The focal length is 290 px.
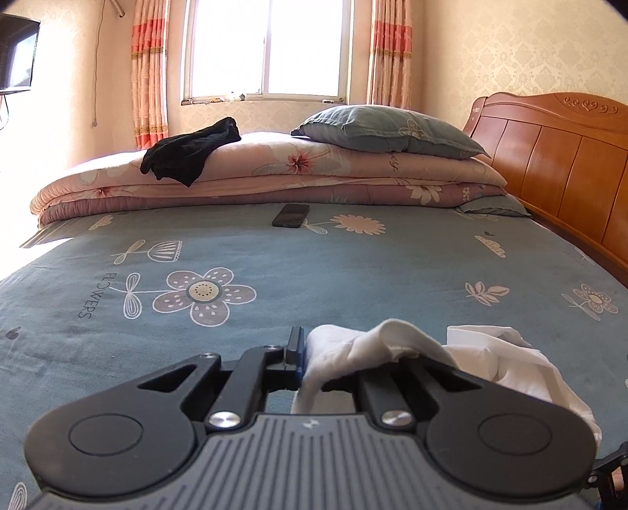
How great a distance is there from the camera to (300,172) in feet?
2.952

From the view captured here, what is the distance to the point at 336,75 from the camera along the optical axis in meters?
2.193

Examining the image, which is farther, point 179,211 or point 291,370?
point 179,211

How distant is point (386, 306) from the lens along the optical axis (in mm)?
476

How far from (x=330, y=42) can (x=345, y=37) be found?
146mm

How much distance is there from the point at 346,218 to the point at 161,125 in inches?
78.55

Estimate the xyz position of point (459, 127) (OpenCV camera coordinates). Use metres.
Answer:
(1.098, -1.008, 1.786)

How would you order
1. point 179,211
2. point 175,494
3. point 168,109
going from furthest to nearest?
point 168,109 > point 179,211 > point 175,494

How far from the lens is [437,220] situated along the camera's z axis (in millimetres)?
904

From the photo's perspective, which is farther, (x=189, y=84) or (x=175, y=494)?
(x=189, y=84)

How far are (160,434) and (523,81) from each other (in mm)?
1947

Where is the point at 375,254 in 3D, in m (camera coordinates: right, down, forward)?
(0.146, -0.022, 0.646)

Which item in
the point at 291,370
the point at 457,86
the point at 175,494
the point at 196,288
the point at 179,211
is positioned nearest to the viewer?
the point at 175,494

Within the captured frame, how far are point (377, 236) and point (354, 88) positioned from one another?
2.056 metres

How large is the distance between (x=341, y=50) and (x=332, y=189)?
196.9 cm

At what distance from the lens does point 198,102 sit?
2077 millimetres

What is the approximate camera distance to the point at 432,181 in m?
1.014

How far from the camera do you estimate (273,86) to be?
85.72 inches

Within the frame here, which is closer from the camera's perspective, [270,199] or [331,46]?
[270,199]

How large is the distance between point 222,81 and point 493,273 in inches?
97.96

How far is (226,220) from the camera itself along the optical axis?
78.1cm

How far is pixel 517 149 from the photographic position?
44.44 inches

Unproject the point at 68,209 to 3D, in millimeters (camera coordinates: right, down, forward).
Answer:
(-879, -198, 774)
